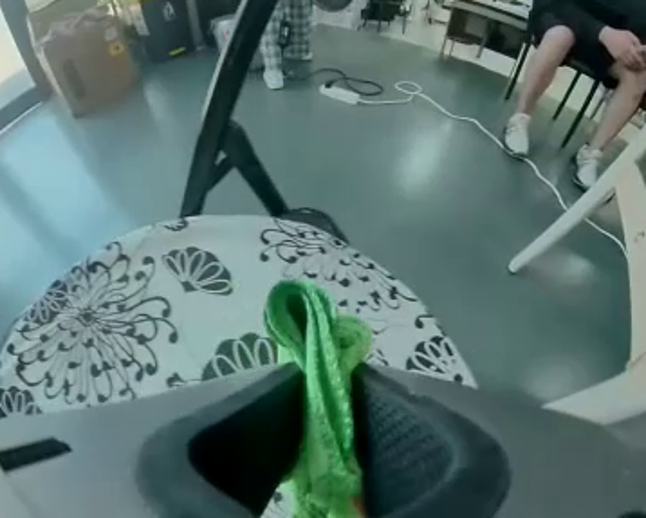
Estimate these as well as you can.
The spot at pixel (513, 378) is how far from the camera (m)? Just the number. 0.527
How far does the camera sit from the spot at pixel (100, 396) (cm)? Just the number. 15.8
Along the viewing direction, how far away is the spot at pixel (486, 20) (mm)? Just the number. 1397
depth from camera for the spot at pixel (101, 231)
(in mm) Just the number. 752
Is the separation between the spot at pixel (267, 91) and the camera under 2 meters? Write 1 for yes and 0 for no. 1
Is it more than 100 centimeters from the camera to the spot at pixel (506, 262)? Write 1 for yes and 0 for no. 0
